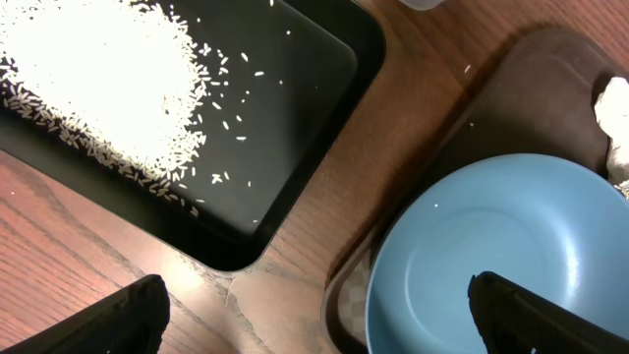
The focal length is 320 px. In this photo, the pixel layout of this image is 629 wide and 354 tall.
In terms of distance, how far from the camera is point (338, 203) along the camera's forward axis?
0.243m

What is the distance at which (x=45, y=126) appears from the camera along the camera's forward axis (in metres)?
0.217

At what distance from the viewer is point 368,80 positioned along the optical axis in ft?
0.702

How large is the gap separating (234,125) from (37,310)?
19.9 centimetres

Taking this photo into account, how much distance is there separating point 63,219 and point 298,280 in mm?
177

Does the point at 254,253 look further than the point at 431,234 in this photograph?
No

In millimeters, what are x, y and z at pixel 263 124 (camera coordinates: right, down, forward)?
(-38, -39, 230)

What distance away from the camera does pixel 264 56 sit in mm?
227

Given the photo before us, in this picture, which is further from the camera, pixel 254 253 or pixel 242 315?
pixel 242 315

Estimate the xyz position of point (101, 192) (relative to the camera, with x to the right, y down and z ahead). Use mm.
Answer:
(-140, 9, 205)

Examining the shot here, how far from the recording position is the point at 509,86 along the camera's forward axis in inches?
9.56

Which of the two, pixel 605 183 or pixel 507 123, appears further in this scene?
pixel 507 123

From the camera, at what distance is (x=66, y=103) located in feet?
0.715

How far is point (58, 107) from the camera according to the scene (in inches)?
8.56

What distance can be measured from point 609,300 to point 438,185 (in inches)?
6.65

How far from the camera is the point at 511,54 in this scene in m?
0.238

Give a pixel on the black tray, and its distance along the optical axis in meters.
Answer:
(294, 118), 0.232 meters

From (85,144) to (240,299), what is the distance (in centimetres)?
15.7
